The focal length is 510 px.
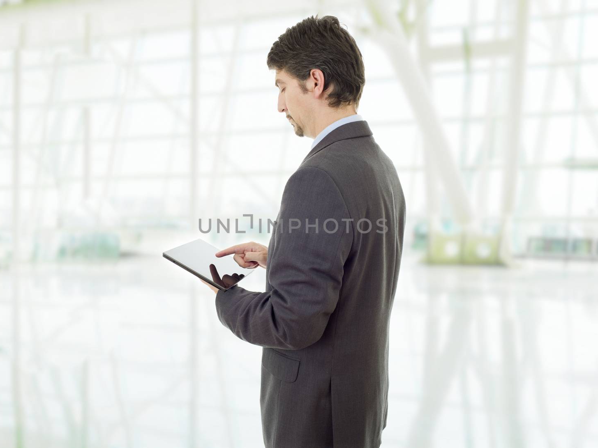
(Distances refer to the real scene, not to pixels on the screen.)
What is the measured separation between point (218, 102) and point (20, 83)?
8220 millimetres

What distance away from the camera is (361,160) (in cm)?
130

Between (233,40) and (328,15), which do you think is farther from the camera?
(233,40)

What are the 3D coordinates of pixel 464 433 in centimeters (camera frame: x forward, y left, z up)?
(312, -101, -127)

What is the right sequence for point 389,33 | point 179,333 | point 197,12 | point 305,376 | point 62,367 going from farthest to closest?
point 197,12, point 389,33, point 179,333, point 62,367, point 305,376

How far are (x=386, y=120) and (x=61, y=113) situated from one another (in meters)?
11.1

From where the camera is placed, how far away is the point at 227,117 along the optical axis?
19416mm

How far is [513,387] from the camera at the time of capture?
13.0 feet

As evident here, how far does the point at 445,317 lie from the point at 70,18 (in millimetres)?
11713

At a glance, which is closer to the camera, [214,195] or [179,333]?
[179,333]

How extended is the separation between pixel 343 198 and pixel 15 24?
44.6 ft

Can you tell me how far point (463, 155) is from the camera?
1520cm

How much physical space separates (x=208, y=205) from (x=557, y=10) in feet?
44.4

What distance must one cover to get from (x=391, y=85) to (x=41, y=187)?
12.0 metres

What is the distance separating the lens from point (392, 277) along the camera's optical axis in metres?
1.53

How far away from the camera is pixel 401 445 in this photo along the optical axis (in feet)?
9.61

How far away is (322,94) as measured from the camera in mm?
1358

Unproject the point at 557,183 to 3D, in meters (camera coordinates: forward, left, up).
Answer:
(15.41, -7.76, 1.22)

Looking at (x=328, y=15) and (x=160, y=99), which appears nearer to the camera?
(x=328, y=15)

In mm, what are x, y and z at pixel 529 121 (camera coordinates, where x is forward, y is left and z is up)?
(15947, -7164, 3181)

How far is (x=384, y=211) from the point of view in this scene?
4.38ft

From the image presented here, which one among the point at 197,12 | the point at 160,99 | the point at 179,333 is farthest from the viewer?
the point at 160,99

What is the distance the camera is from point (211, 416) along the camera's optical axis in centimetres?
332
